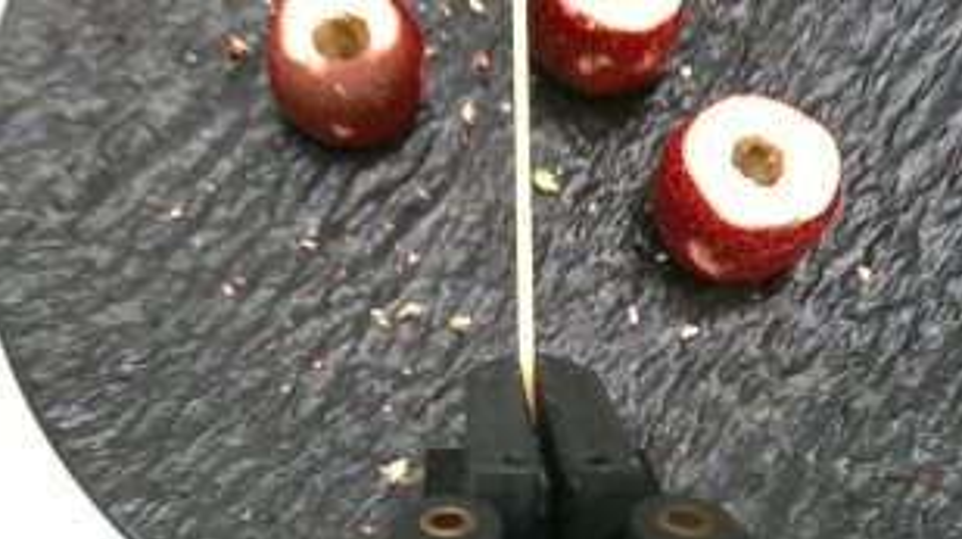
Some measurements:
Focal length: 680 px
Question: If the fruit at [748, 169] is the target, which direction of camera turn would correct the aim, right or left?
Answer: right

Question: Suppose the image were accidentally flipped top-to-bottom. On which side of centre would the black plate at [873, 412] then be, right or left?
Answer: right

